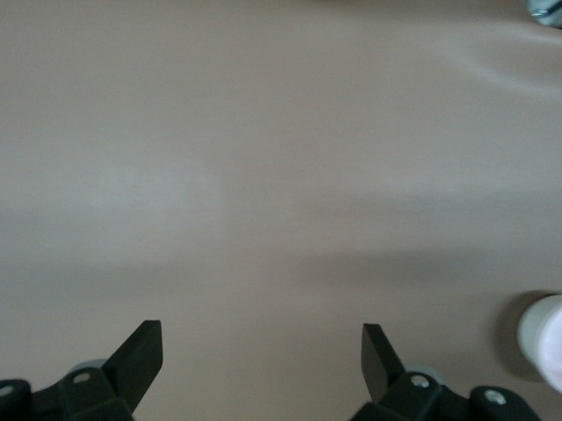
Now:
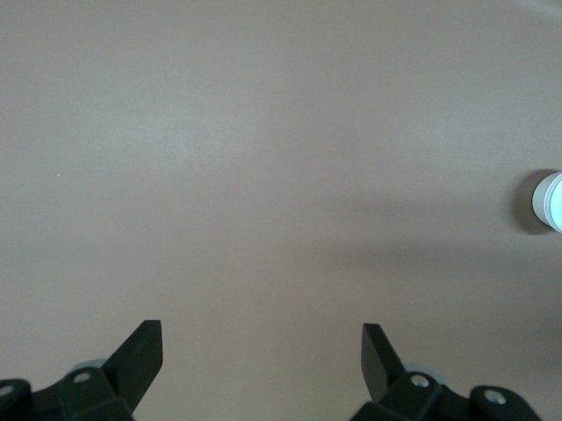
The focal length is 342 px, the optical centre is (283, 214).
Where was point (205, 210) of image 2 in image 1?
[44, 369]
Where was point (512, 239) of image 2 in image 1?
hidden
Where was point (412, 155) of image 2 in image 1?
[339, 279]
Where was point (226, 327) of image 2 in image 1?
out of view
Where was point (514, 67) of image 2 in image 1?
[470, 154]
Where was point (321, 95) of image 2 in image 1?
[205, 201]
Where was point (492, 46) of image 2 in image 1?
[438, 127]
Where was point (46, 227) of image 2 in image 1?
out of view
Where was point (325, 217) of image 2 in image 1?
[220, 371]
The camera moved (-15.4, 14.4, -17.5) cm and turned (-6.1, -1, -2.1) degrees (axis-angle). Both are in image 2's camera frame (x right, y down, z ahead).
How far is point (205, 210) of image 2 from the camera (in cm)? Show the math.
Match in image 1: (44, 369)
Lens distortion: small
Without the rotation = (44, 369) rotated by (6.1, 1, 2.1) degrees = (57, 317)
Disparity in x = 57 - 205 = -148 px
Pixels from centre = 57 - 283 = -226 px
Depth = (focal length * move right - pixels from centre * move ahead) / disparity = (342 * (-15.4) - (-226) * (-17.5)) / (-148) = (-5266.8 - 3955) / (-148) = -9221.8 / (-148) = 62.3 cm
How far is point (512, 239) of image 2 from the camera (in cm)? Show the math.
Match in image 1: hidden, so can't triangulate
Depth by eye ≈ 62.3 cm
